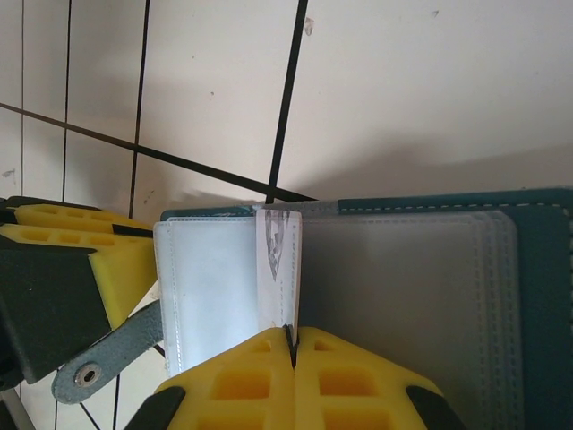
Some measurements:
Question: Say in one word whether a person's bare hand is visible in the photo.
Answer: No

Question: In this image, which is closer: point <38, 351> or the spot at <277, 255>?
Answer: spot at <277, 255>

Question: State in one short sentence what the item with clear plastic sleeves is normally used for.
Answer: It is normally used for holding and protecting cards or small papers.

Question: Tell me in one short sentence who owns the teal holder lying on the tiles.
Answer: I can't tell from the photo who owns it.

